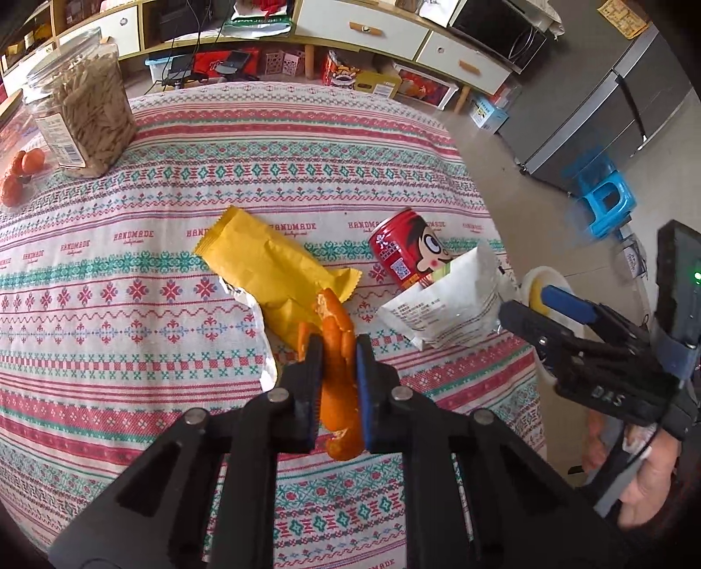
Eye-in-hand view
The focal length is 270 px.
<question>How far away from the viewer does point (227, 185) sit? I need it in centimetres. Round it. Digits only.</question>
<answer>22</answer>
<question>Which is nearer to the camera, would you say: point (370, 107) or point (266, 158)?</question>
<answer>point (266, 158)</answer>
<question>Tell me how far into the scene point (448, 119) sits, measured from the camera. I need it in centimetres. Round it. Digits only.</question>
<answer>104</answer>
